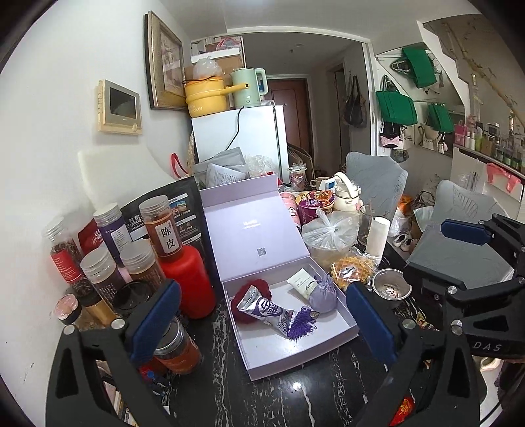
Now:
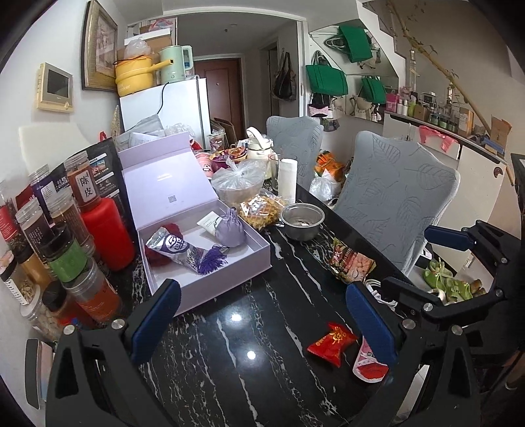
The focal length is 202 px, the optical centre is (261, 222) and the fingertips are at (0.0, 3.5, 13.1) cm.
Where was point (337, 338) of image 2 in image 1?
[404, 409]
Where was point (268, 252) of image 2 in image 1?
[360, 325]
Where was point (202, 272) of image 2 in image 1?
[291, 337]
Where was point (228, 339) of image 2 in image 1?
[310, 404]
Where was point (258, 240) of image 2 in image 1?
[349, 307]
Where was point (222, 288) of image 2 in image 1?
[311, 356]
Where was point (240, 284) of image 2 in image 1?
[327, 352]
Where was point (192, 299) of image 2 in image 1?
[280, 365]
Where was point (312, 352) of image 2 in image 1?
[390, 425]
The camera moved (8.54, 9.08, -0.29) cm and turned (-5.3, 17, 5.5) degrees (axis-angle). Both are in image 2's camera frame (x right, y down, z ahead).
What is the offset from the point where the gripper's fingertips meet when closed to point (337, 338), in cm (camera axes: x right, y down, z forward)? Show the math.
In image 1: (404, 409)
Lens distortion: too large to triangulate
Estimated depth ≈ 22.5 cm
Right of the camera ≈ 10.3 cm
Down from the camera ≈ 15.5 cm
From the fingertips = (right, down, depth) - fingertips = (10.3, 15.5, 22.5) - (0.0, 3.5, 13.1) = (10.3, 12.0, 9.4) cm
Between the fingers? no
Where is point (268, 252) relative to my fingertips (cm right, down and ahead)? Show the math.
In image 1: (360, 325)
Lens distortion: too large to triangulate
Estimated depth ≈ 36.2 cm
Right of the camera = (x - centre x) · depth / focal length = (268 - 261) · 36.2 / 202 = 1.3 cm
Down from the camera = (y - centre y) · depth / focal length = (252 - 222) · 36.2 / 202 = 5.4 cm
From the fingertips = (right, down, depth) - fingertips = (1.3, 5.4, 36.2) - (0.0, 3.5, 13.1) = (1.3, 1.9, 23.1) cm
Between the fingers? no
